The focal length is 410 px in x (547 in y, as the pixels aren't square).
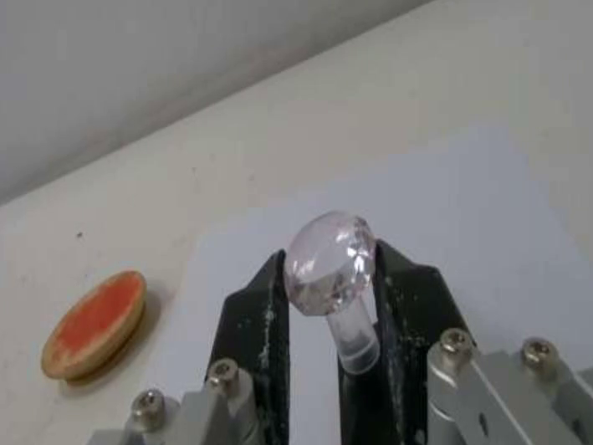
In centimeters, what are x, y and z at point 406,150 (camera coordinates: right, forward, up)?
(7.2, 26.4, 3.6)

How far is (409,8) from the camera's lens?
0.486 metres

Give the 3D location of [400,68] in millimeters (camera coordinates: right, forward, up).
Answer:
(94, 365, 105)

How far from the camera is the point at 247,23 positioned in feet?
1.708

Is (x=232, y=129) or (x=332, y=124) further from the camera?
(x=232, y=129)

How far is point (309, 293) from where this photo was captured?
11.6cm

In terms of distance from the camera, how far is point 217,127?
460 millimetres

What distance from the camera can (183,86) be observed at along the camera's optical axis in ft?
1.855

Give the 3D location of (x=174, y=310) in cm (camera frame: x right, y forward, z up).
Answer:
(-7.5, 25.1, -4.1)

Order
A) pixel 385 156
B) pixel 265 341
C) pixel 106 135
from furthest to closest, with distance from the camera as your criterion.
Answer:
1. pixel 106 135
2. pixel 385 156
3. pixel 265 341

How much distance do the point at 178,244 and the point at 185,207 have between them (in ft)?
0.149

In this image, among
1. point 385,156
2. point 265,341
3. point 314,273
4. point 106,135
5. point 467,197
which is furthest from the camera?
point 106,135

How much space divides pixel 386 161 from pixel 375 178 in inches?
0.69

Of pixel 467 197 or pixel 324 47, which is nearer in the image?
pixel 467 197

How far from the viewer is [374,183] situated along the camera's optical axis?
25.2 cm

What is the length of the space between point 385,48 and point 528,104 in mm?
198

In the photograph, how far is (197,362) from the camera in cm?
21.4

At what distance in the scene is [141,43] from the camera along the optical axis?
548 millimetres

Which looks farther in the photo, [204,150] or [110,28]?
[110,28]

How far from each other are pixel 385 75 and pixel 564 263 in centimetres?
24.0

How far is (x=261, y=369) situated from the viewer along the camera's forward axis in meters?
0.089

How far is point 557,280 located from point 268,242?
0.531 feet

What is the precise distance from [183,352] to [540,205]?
0.615ft
